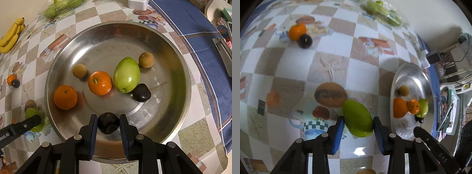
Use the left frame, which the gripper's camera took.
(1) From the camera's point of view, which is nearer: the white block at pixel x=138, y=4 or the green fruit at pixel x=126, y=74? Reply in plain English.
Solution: The closer one is the green fruit.
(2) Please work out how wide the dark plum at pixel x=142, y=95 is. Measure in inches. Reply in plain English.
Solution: My estimate is 1.0 in.
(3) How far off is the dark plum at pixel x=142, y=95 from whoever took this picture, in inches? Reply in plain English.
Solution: Roughly 5.5 in.
